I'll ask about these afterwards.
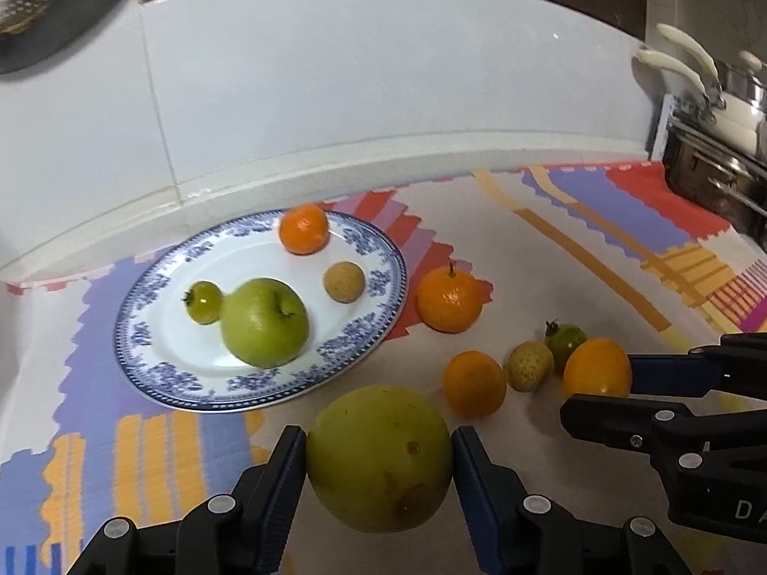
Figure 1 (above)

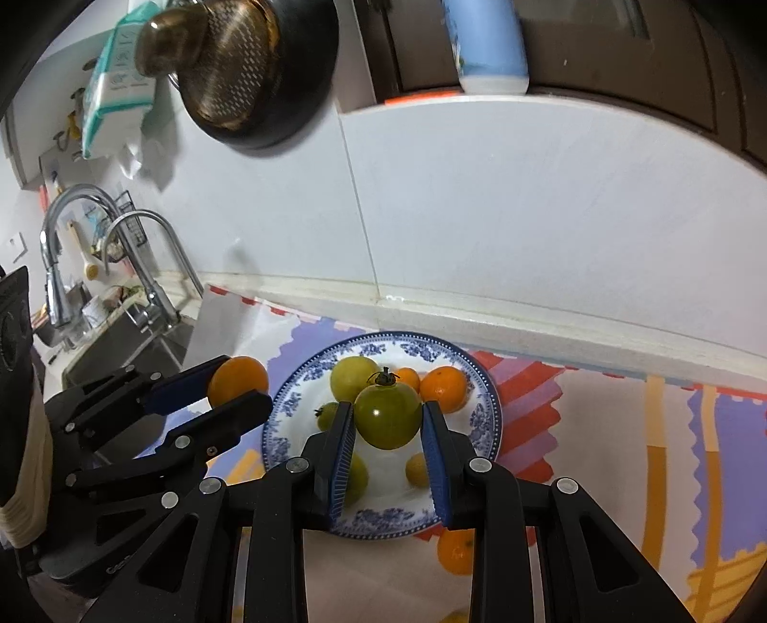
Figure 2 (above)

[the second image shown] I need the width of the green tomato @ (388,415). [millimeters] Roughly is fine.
around 28 millimeters
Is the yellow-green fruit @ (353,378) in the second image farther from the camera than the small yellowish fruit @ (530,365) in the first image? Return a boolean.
true
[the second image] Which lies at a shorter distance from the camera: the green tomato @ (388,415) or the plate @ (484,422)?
the green tomato
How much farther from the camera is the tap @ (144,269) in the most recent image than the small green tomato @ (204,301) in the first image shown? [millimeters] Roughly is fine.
211 millimeters
